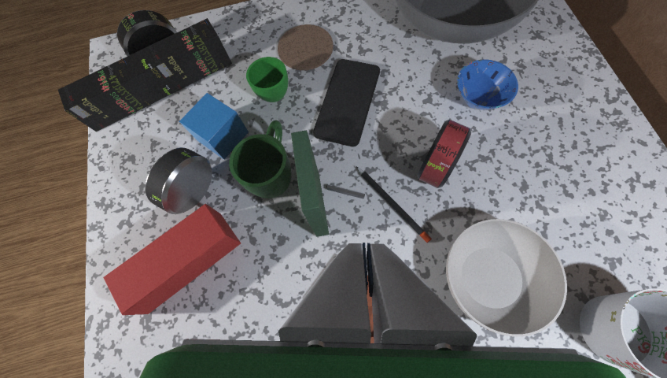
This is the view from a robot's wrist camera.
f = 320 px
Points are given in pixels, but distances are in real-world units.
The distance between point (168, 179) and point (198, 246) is 8.7 cm.
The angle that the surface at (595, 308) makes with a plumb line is 5 degrees.
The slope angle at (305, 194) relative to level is 0 degrees.
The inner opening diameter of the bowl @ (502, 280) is 12.3 cm.
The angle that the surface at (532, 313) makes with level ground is 51 degrees.
